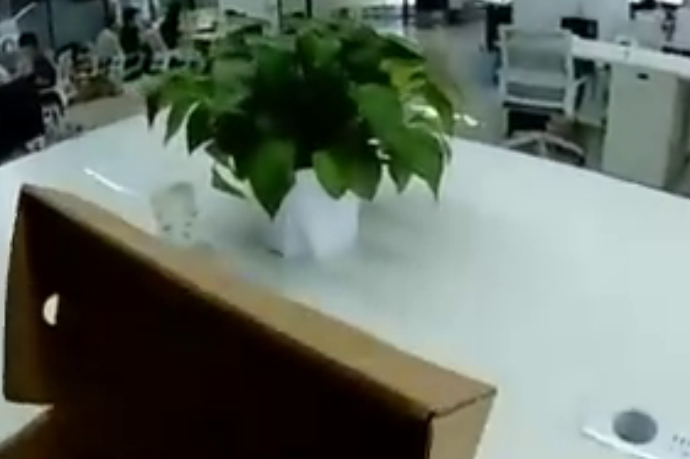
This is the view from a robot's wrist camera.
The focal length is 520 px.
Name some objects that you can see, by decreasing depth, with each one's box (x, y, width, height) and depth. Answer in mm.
- white office chair: [498, 25, 86, 137]; 3074 mm
- green potted plant: [147, 20, 310, 238]; 544 mm

